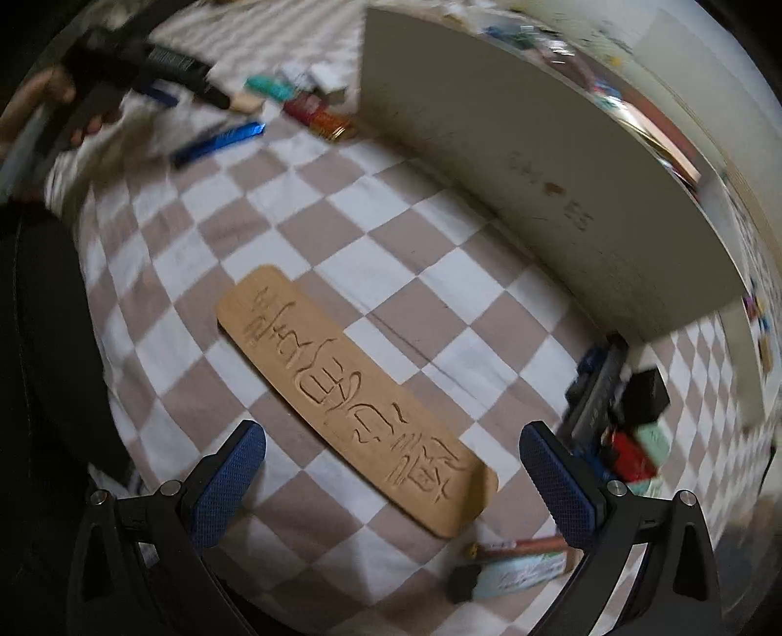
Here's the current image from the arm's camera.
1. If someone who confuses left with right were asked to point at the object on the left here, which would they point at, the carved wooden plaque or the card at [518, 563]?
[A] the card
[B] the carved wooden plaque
A
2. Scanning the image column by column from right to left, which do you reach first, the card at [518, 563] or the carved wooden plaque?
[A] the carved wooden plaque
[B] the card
B
